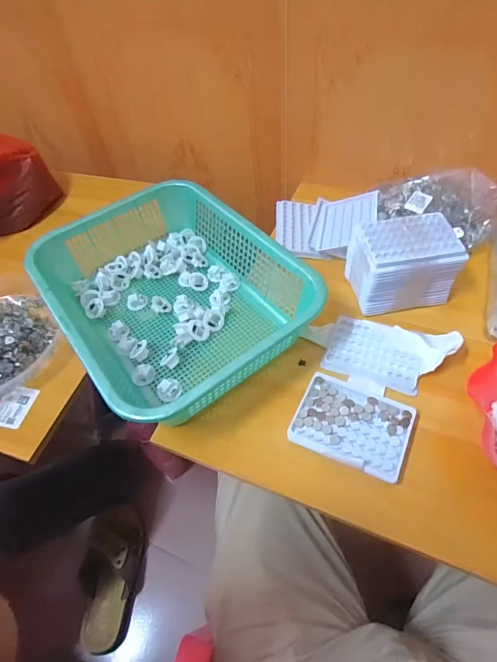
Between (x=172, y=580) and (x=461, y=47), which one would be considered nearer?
(x=461, y=47)

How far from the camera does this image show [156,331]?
0.592 meters

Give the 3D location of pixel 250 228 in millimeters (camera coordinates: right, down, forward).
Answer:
(3, -153, 575)

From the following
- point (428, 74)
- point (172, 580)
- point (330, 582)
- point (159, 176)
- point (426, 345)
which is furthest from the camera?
point (159, 176)

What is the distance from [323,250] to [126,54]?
558 mm

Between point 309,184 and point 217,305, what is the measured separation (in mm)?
373

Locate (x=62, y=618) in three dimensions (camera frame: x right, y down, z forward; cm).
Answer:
(-38.9, 60.2, 80.7)

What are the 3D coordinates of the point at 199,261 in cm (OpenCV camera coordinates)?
(-8.5, -12.1, 66.9)

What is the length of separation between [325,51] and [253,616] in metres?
0.791

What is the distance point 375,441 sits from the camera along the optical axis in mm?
455

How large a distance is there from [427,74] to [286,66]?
0.743 ft

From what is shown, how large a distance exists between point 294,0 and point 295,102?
0.472ft

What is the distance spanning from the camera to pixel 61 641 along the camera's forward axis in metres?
0.800

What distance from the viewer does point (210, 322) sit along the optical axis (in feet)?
1.910

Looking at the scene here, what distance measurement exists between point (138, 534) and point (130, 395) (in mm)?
545

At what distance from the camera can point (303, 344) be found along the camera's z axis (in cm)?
56.2

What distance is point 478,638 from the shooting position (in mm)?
425

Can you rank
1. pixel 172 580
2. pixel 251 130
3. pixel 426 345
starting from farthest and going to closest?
1. pixel 172 580
2. pixel 251 130
3. pixel 426 345

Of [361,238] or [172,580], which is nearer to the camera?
[361,238]

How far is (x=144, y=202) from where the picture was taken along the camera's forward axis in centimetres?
66.6

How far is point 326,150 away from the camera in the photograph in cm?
74.0

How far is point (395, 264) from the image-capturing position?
0.516 m

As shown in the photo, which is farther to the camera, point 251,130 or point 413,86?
point 251,130
